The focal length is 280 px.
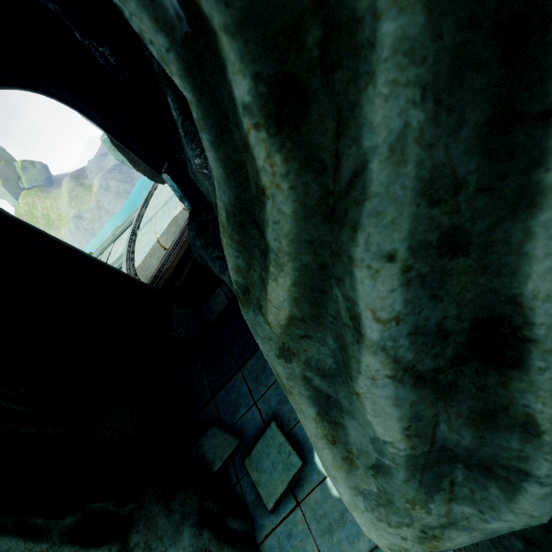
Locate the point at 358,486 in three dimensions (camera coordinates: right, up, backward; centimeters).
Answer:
(26, -67, -87)

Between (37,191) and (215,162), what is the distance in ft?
263

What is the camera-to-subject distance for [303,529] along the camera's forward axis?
11.3 feet

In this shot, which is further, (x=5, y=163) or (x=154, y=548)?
(x=5, y=163)

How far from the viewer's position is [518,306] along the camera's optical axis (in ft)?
1.67

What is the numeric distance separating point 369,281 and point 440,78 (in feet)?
1.10

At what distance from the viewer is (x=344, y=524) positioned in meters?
3.20

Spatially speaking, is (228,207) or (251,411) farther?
(251,411)

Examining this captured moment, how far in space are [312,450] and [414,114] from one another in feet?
14.3

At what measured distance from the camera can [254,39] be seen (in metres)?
0.44

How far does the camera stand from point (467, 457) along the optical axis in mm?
704

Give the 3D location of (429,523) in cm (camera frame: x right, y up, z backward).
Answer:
(43, -70, -78)

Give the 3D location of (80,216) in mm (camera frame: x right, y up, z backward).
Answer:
(-34639, 10476, -48938)

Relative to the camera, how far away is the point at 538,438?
57 cm

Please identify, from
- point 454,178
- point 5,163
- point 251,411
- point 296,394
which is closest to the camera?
point 454,178

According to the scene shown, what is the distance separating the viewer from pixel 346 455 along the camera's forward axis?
0.87 metres

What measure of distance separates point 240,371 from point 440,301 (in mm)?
5322

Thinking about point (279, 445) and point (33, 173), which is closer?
point (279, 445)

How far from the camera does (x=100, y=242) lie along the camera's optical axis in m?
48.3

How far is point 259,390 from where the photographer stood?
4.96 m

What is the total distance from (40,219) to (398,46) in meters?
78.1

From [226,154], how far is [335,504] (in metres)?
4.15

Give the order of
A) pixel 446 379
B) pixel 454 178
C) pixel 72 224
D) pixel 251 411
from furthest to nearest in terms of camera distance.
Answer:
pixel 72 224 → pixel 251 411 → pixel 446 379 → pixel 454 178
